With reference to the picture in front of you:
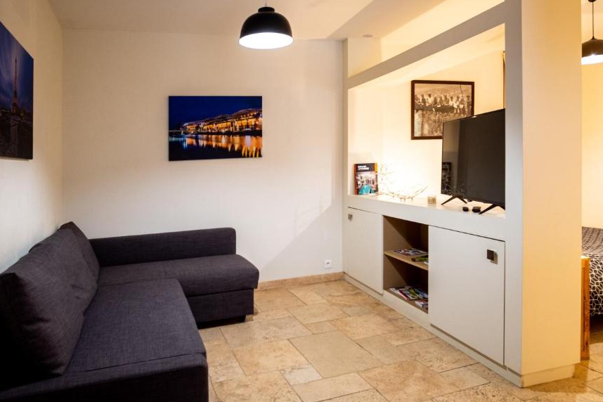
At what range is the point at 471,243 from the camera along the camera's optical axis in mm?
2878

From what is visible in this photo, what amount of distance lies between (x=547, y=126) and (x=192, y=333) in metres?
2.26

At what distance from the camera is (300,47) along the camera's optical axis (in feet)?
15.2

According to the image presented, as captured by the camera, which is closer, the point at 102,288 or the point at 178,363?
the point at 178,363

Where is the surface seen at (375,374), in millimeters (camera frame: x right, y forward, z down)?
(452, 2734, 1061)

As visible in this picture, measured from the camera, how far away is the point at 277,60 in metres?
4.57

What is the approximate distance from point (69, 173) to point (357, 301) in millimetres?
2889

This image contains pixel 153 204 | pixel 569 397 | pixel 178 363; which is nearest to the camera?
pixel 178 363

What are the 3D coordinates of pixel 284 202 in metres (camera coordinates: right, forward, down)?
(-0.17, 4.68, 0.01)

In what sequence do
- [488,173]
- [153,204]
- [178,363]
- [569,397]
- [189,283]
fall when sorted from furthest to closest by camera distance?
[153,204] → [189,283] → [488,173] → [569,397] → [178,363]

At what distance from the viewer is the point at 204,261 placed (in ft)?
12.7

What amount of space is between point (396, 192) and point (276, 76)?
5.86 ft

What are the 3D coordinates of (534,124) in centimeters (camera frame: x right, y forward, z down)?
(129, 248, -42)

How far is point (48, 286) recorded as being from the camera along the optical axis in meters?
1.96

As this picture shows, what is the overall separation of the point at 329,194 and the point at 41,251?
304 centimetres

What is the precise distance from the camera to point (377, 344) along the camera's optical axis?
3.19m

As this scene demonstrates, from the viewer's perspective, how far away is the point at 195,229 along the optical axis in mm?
4386

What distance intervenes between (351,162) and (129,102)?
226 centimetres

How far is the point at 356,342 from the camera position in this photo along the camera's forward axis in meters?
3.23

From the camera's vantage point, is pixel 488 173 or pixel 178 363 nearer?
pixel 178 363

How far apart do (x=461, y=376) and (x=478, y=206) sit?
1.07m

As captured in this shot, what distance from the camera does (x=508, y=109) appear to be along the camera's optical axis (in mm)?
2547
